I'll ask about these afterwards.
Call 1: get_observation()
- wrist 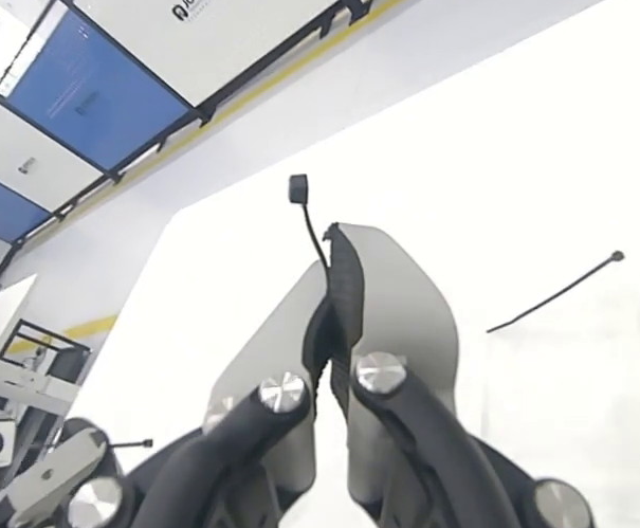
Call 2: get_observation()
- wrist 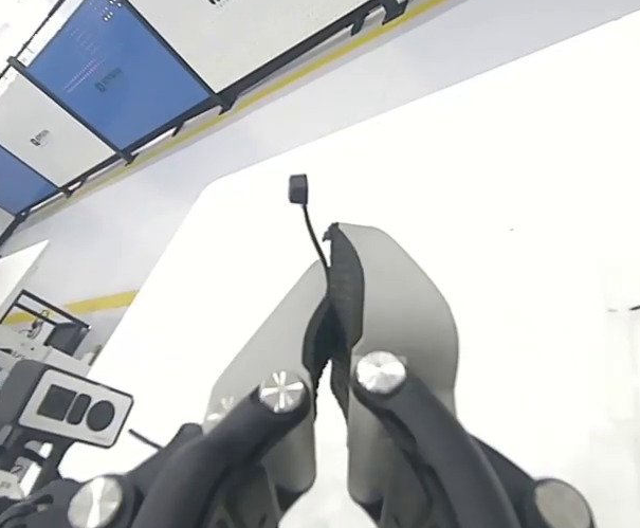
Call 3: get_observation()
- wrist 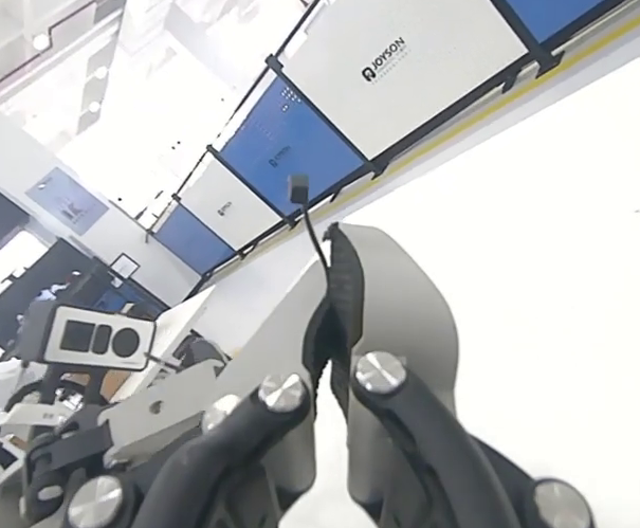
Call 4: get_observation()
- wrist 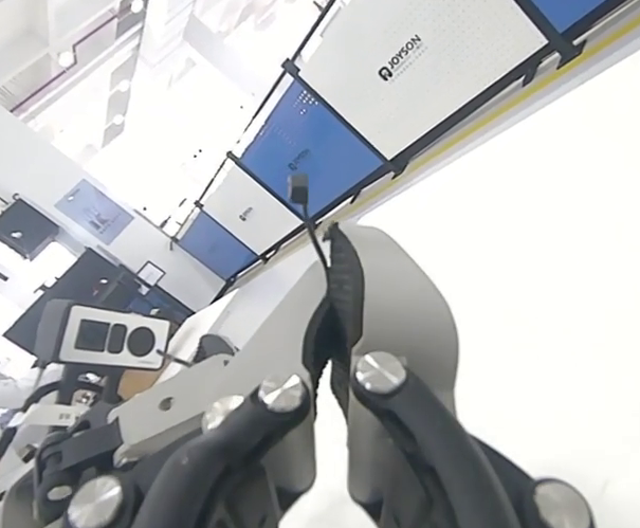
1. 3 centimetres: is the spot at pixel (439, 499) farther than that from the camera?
yes
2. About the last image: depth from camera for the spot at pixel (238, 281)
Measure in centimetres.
494.2 centimetres
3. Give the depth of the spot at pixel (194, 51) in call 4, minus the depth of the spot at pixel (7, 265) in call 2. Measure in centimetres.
459.5 centimetres
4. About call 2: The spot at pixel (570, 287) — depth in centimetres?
28.9 centimetres
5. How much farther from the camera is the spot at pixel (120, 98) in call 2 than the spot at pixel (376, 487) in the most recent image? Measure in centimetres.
311.2 centimetres
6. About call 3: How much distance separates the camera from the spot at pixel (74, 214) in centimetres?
437.8 centimetres
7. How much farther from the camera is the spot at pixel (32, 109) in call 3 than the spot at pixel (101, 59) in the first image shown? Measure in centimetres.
268.0 centimetres
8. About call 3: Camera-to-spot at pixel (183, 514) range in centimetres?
6.5 centimetres
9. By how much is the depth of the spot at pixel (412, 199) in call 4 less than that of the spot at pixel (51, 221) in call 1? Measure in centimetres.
360.0 centimetres
